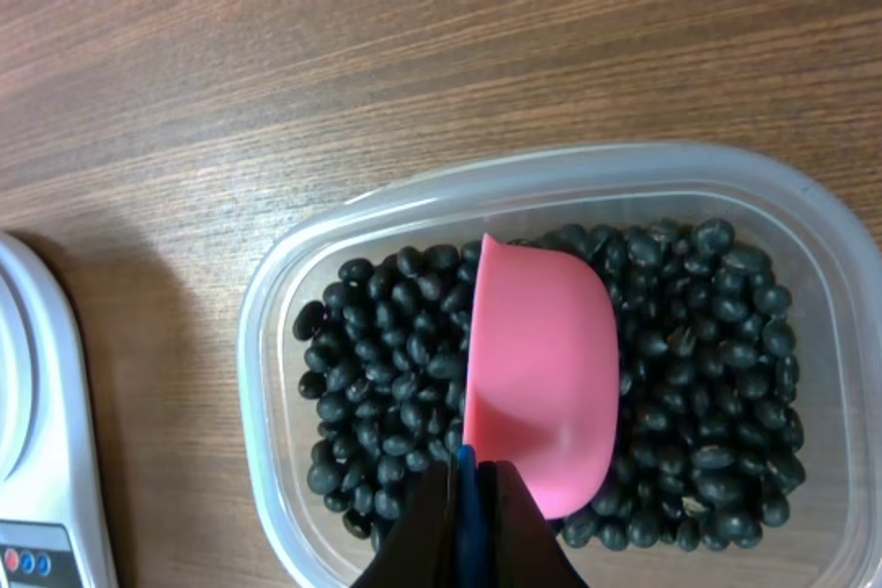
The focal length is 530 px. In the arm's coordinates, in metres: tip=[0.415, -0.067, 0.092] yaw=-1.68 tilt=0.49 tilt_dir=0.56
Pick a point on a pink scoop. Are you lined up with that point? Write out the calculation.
Pink scoop: at (541, 405)
Spot straight below the gripper: (506, 446)
Error right in the picture ≈ 0.006 m
Error up in the picture ≈ 0.009 m
Picture right, in the arm's axes = (cos(yaw), sin(yaw)) = (cos(-1.68), sin(-1.68)) = (-0.109, -0.994)
Picture up, in the arm's axes = (-sin(yaw), cos(yaw)) = (0.994, -0.109)
Move = error right × picture right + error up × picture up = 0.006 × (-0.109, -0.994) + 0.009 × (0.994, -0.109) = (0.008, -0.007) m
Goal = tip + move = (0.415, -0.067) + (0.008, -0.007) = (0.423, -0.074) m
Length of the move = √(0.008² + (-0.007)²) = 0.011 m
Lined up (within 0.02 m)? 0.011 < 0.02, so yes
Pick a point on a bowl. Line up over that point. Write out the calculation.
Bowl: at (404, 213)
Spot straight below the gripper: (506, 446)
Error right in the picture ≈ -0.029 m
Error up in the picture ≈ 0.053 m
Picture right, in the arm's axes = (cos(yaw), sin(yaw)) = (cos(-1.68), sin(-1.68)) = (-0.109, -0.994)
Picture up, in the arm's axes = (-sin(yaw), cos(yaw)) = (0.994, -0.109)
Move = error right × picture right + error up × picture up = -0.029 × (-0.109, -0.994) + 0.053 × (0.994, -0.109) = (0.056, 0.023) m
Goal = tip + move = (0.415, -0.067) + (0.056, 0.023) = (0.471, -0.044) m
Length of the move = √(0.056² + 0.023²) = 0.061 m
Lined up before the move (within 0.02 m)? 0.061 ≥ 0.02, so no
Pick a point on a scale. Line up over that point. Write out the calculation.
Scale: at (30, 515)
Spot straight below the gripper: (506, 446)
Error right in the picture ≈ -0.279 m
Error up in the picture ≈ -0.093 m
Picture right, in the arm's axes = (cos(yaw), sin(yaw)) = (cos(-1.68), sin(-1.68)) = (-0.109, -0.994)
Picture up, in the arm's axes = (-sin(yaw), cos(yaw)) = (0.994, -0.109)
Move = error right × picture right + error up × picture up = -0.279 × (-0.109, -0.994) + (-0.093) × (0.994, -0.109) = (-0.062, 0.287) m
Goal = tip + move = (0.415, -0.067) + (-0.062, 0.287) = (0.353, 0.220) m
Length of the move = √((-0.062)² + 0.287²) = 0.294 m
Lined up before the move (within 0.02 m)? 0.294 ≥ 0.02, so no
